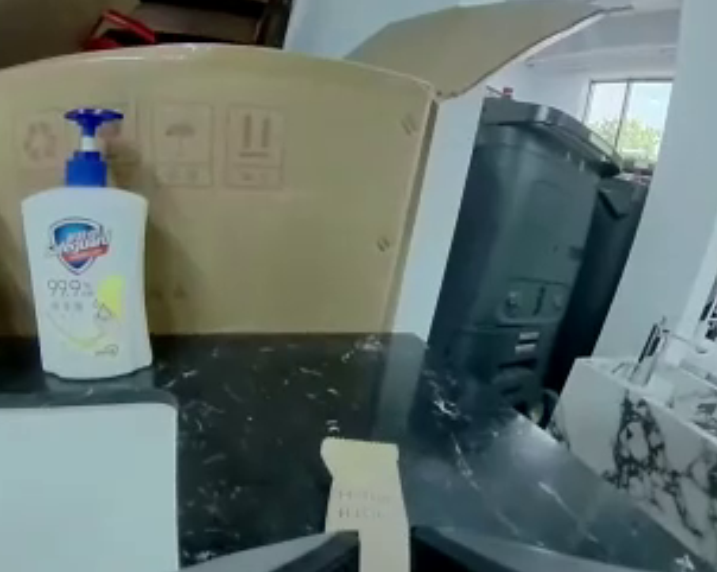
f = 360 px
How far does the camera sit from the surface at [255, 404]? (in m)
~0.259 m
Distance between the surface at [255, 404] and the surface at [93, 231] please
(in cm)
~17.2 cm
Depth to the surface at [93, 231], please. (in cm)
~22.4 cm
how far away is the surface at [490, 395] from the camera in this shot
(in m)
~0.328 m
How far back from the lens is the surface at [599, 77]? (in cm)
~536.8 cm
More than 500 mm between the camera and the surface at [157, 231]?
no
